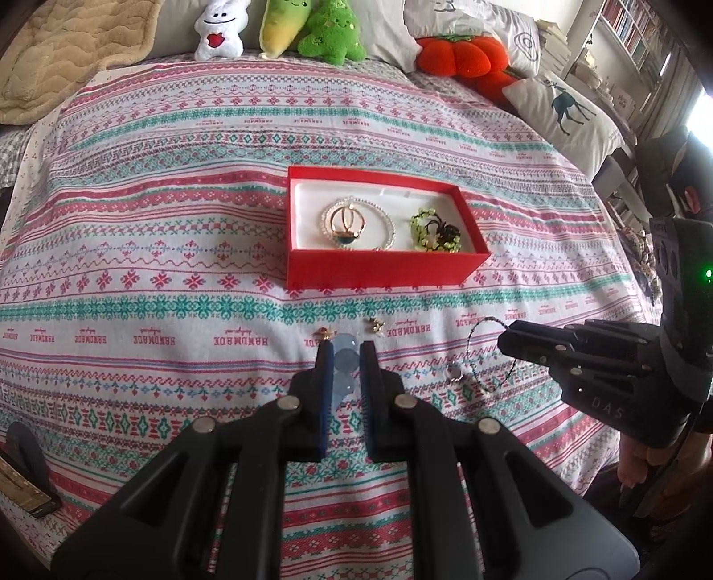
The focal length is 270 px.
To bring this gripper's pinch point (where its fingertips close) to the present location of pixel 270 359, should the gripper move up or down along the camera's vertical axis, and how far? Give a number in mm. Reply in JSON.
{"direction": "down", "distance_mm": 23}

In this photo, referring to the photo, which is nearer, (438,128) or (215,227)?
(215,227)

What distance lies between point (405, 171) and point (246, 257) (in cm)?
22.4

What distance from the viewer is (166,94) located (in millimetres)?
296

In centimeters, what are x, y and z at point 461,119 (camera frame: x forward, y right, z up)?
(44.8, 23.6, 32.6)

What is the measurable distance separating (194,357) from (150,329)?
0.043 meters

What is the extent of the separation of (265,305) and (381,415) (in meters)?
0.153

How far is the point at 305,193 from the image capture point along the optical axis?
23.4 centimetres

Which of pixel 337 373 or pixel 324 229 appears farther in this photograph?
pixel 324 229

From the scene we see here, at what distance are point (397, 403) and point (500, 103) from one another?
0.983m

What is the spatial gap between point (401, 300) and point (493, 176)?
33.9cm

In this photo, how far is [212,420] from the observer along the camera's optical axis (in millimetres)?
67

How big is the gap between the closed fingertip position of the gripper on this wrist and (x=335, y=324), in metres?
0.095

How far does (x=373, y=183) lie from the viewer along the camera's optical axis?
25.5 centimetres

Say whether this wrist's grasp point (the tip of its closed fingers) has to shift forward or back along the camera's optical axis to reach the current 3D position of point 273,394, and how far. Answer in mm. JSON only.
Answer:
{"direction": "forward", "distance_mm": 48}

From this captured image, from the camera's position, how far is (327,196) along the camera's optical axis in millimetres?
240

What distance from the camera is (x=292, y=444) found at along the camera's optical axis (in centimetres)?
6.5

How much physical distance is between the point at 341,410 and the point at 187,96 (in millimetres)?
473

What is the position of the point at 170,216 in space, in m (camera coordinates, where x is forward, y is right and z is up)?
(0.218, -0.167, 0.062)

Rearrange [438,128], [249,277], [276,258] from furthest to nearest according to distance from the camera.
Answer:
1. [438,128]
2. [276,258]
3. [249,277]

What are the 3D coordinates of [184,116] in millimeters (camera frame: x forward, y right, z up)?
(299, -236, 242)

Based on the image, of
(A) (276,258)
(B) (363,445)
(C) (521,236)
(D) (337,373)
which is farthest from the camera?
(C) (521,236)

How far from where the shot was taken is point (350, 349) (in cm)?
12.8

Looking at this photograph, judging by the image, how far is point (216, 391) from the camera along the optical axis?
0.563 ft

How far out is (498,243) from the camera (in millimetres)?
318

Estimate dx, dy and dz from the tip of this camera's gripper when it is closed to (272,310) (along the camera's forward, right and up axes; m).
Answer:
(0.076, -0.056, 0.012)

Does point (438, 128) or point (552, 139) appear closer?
point (438, 128)
